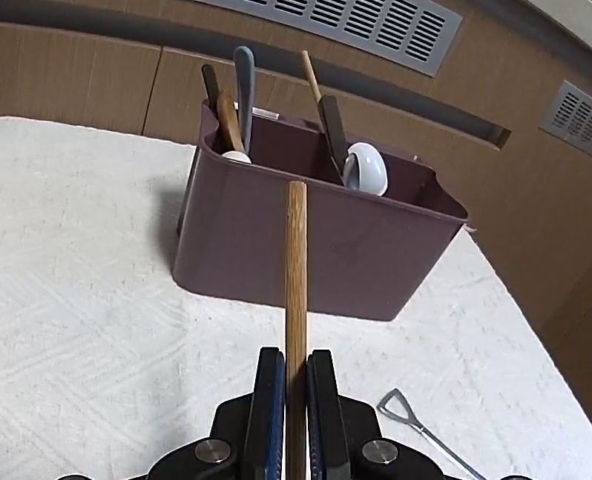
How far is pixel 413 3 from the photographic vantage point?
0.419 metres

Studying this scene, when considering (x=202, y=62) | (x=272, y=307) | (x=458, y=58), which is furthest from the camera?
(x=458, y=58)

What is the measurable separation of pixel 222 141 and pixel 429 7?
0.299 meters

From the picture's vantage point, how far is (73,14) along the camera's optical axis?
1.183ft

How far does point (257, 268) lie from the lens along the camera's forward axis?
11.58 inches

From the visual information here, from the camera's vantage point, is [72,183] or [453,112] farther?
[453,112]

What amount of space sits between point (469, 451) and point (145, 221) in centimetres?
29.1

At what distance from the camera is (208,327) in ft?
0.931

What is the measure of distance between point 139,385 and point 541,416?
31.0cm

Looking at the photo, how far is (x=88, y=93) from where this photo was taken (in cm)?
40.9

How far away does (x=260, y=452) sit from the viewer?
7.8cm

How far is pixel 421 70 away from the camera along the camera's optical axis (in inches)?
18.57

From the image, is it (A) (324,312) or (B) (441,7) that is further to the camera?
(B) (441,7)

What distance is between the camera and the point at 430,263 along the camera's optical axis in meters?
0.318

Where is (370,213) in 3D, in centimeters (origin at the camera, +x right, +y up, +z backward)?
(4.6, 1.6, -27.8)

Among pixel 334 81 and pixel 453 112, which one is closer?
pixel 334 81

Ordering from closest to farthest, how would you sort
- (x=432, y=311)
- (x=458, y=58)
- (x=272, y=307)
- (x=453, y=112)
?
1. (x=272, y=307)
2. (x=432, y=311)
3. (x=458, y=58)
4. (x=453, y=112)

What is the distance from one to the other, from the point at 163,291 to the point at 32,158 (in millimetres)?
183

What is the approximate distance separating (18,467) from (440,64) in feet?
1.708

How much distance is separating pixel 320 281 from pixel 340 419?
21.9 centimetres

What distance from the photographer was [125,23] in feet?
1.254

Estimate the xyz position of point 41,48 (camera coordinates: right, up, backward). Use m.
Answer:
(-0.246, 0.187, -0.366)

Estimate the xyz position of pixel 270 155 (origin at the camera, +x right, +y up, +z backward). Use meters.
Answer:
(-0.018, 0.061, -0.324)
